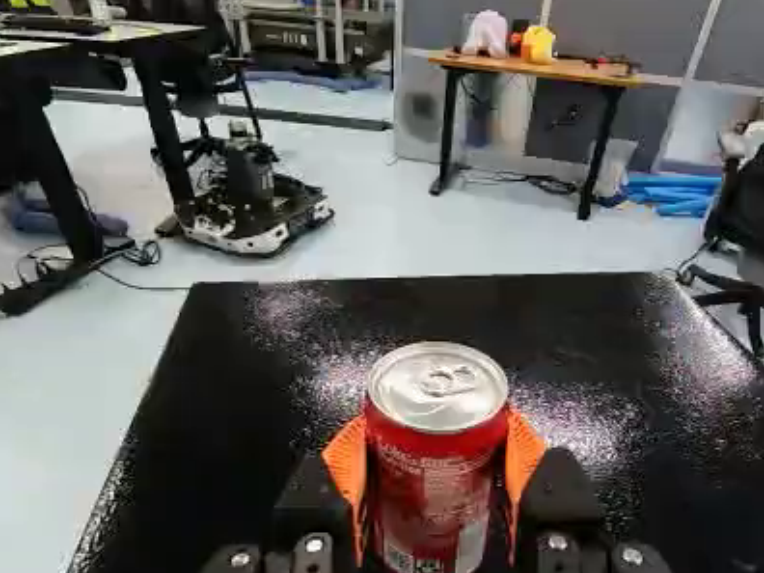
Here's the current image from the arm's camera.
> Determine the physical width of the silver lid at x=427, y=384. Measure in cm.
5.4
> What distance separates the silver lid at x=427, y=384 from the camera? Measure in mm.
183
